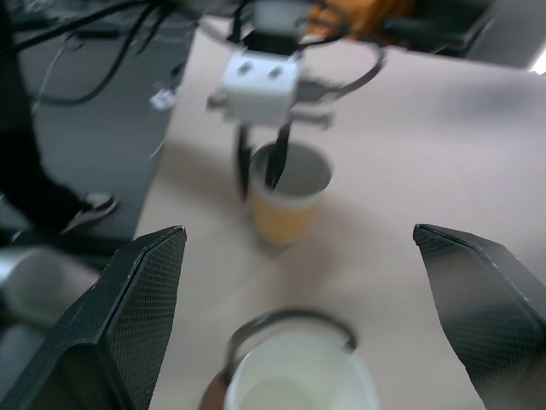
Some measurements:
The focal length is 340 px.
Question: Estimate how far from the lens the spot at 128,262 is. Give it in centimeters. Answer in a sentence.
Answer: The spot at 128,262 appears at a camera distance of 7.1 centimetres.

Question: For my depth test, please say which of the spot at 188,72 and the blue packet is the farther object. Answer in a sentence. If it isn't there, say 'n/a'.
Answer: n/a

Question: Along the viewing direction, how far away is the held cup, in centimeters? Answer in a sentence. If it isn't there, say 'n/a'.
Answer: Along the camera's viewing axis, the held cup is 27.5 centimetres out.

